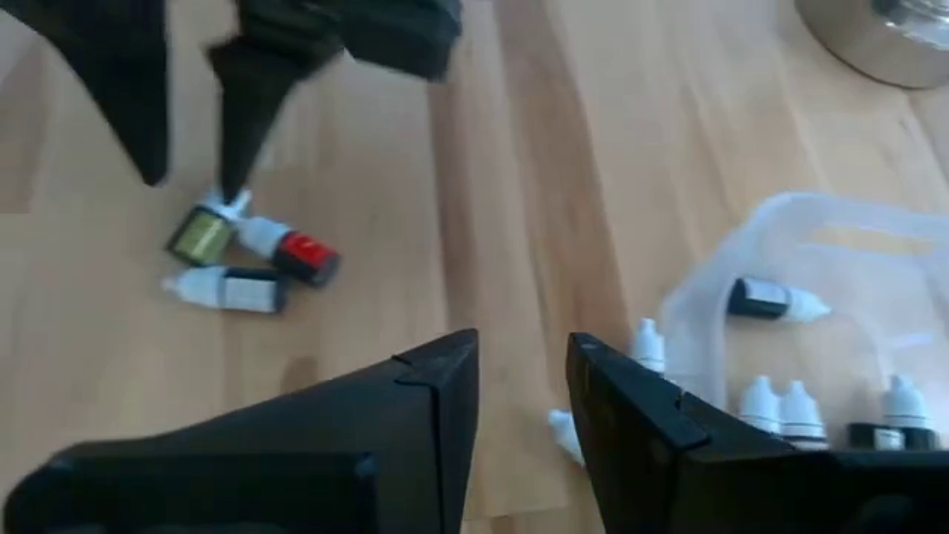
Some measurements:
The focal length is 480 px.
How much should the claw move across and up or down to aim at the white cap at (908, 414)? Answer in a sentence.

Before approaching the white cap at (908, 414), the arm must first move 7.3 inches right and 3.4 inches down.

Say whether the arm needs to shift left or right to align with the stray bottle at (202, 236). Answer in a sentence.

The side of the gripper that the stray bottle at (202, 236) is on is the left.

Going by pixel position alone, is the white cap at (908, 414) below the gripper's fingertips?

Yes.

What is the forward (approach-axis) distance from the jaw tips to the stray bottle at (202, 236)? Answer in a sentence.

The forward distance from the fingertips along the gripper's axis to the stray bottle at (202, 236) is 3.8 inches.

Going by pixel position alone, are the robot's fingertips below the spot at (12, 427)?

No.

